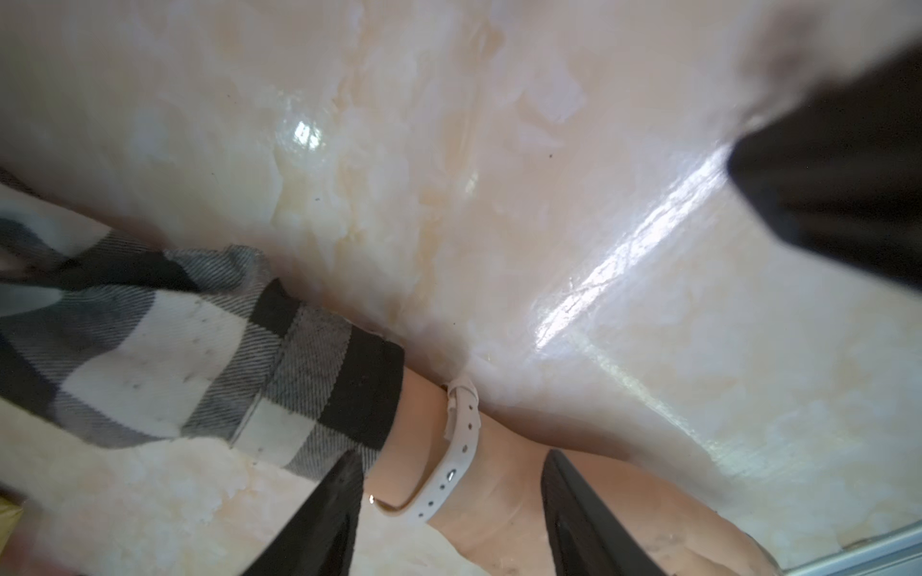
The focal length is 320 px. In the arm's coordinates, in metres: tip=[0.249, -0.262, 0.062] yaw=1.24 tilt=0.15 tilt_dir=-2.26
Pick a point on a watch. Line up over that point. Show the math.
Watch: pixel (460, 445)
Where the gripper would land: (474, 357)
Error right in the image ≈ -0.002 m
Error up in the image ≈ -0.013 m
Image right, in the arm's axes = (cos(yaw), sin(yaw)) = (cos(1.24), sin(1.24)) = (0.325, 0.946)
Image up, in the arm's axes = (-sin(yaw), cos(yaw)) = (-0.946, 0.325)
Move = error right · image right + error up · image up = -0.002 · (0.325, 0.946) + (-0.013) · (-0.946, 0.325) = (0.012, -0.006) m
Goal = tip + move = (0.249, -0.262) + (0.012, -0.006) = (0.261, -0.268) m
Distance to move = √(0.012² + (-0.006)²) = 0.013 m
Lined up already (within 0.02 m)? 0.013 < 0.02, so yes
